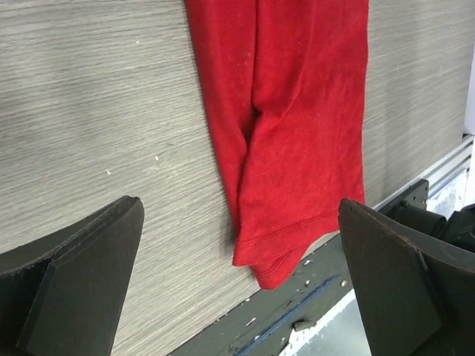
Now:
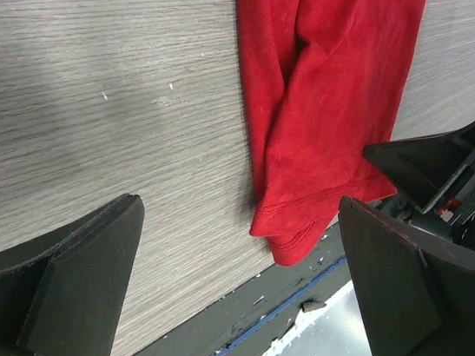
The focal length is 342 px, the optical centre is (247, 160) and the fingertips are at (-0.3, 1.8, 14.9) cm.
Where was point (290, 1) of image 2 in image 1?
[244, 83]
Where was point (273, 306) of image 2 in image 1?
[266, 326]
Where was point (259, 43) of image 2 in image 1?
[222, 118]
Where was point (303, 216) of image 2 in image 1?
[279, 246]
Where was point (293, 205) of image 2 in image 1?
[268, 237]
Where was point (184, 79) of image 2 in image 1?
[167, 151]
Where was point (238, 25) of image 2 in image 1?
[205, 106]
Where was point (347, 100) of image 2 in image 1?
[307, 147]
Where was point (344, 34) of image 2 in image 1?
[292, 99]
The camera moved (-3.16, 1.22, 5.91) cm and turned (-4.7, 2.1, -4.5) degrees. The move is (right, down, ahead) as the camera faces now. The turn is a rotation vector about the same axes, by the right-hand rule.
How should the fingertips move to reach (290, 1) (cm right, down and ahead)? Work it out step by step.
In image 1: (244, 83)
Lens distortion: small
Without the rotation = (244, 83) rotated by (4.7, -2.1, 4.5) degrees = (239, 52)
Disparity in x = 239 − 290 = -51 px
Pixels from centre = 239 − 247 = -8 px
Depth = (focal length × move right − pixels from centre × move ahead) / disparity = (342 × (-3.16) − (-8) × 5.91) / (-51) = (-1080.72 − (-47.28)) / (-51) = -1033.44 / (-51) = 20.3 cm
Right of the camera = (x − centre x) × depth / focal length = (290 − 247) × 20.3 / 342 = 2.6 cm
Down from the camera = (y − centre y) × depth / focal length = (1 − 160) × 20.3 / 342 = -9.4 cm
From the fingertips = (right, down, depth) − fingertips = (2.6, -9.4, 20.3) − (-0.3, 1.8, 14.9) = (2.9, -11.2, 5.4) cm
If I closed now, would that point be between the fingertips? no
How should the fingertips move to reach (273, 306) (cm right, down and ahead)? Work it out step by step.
In image 1: (266, 326)
Lens distortion: small
Without the rotation = (266, 326) rotated by (4.7, -2.1, 4.5) degrees = (241, 293)
Disparity in x = 241 − 273 = -32 px
Pixels from centre = 241 − 247 = -6 px
Depth = (focal length × move right − pixels from centre × move ahead) / disparity = (342 × (-3.16) − (-6) × 5.91) / (-32) = (-1080.72 − (-35.46)) / (-32) = -1045.26 / (-32) = 32.7 cm
Right of the camera = (x − centre x) × depth / focal length = (273 − 247) × 32.7 / 342 = 2.5 cm
Down from the camera = (y − centre y) × depth / focal length = (306 − 160) × 32.7 / 342 = 14.0 cm
From the fingertips = (right, down, depth) − fingertips = (2.5, 14.0, 32.7) − (-0.3, 1.8, 14.9) = (2.8, 12.2, 17.8) cm
If I closed now, would that point be between the fingertips? no
